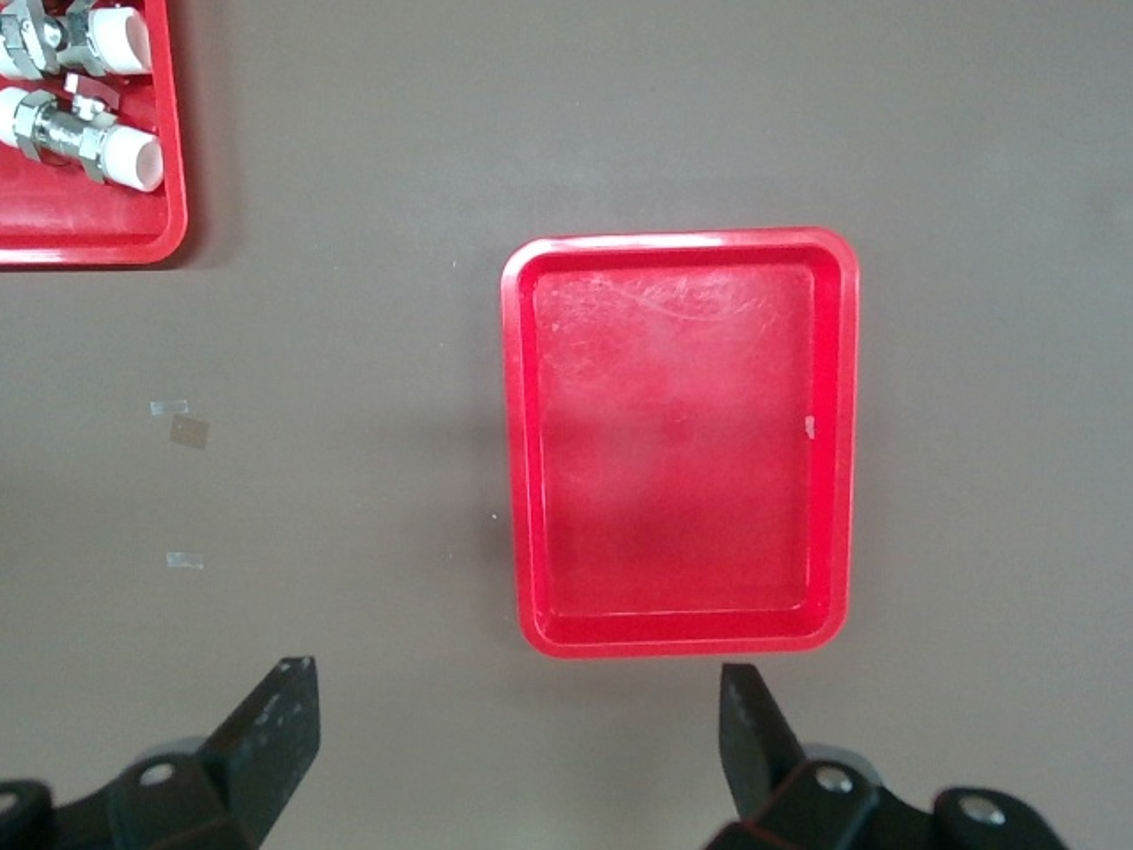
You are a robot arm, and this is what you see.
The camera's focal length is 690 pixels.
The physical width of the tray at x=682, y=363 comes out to 263 mm.
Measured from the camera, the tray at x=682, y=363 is 541 mm away.
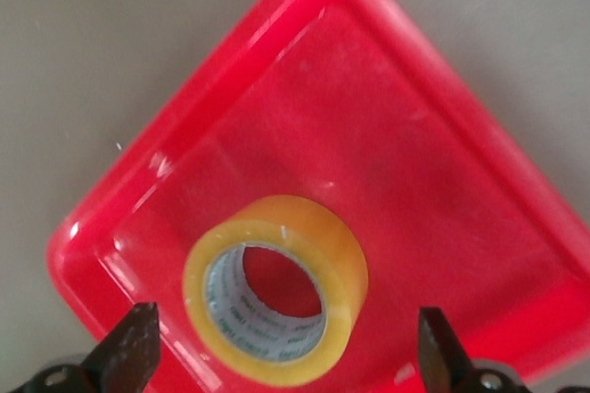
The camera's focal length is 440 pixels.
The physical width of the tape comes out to 121 mm.
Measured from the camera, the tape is 287 mm away.
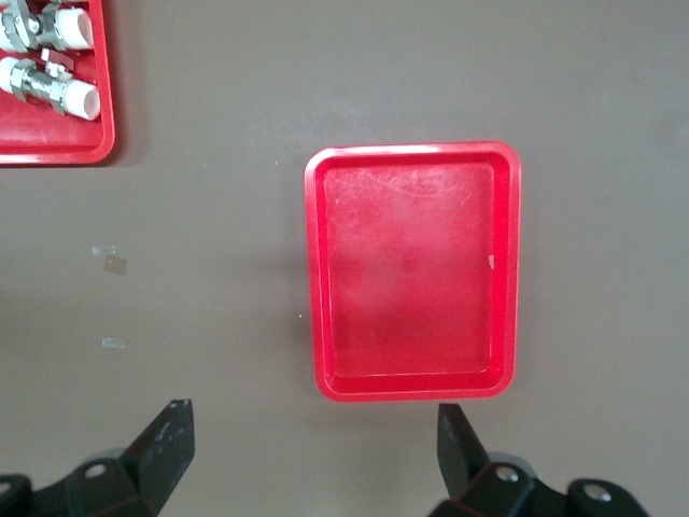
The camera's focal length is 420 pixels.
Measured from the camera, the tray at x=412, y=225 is 545 mm away.
